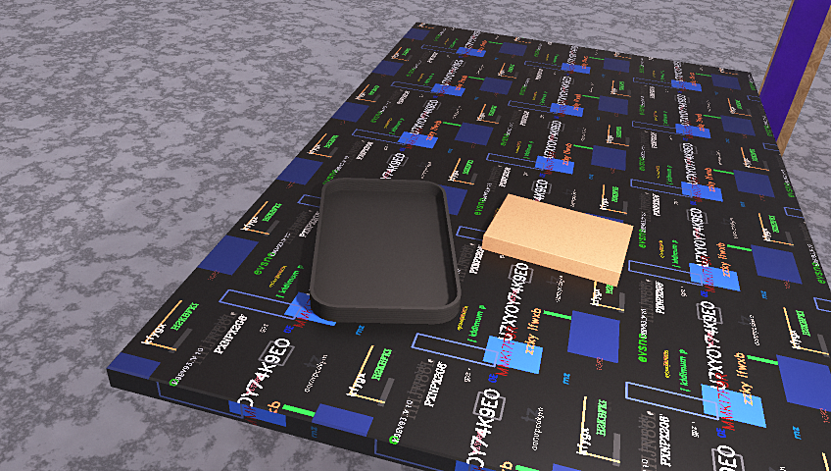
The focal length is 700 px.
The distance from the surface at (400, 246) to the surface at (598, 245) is 9.9 inches.
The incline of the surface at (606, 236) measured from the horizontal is 0 degrees.
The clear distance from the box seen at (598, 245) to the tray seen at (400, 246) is 1.6 inches.
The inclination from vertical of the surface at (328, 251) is 90 degrees.
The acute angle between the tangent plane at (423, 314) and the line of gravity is 2 degrees.
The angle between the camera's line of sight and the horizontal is 34 degrees.
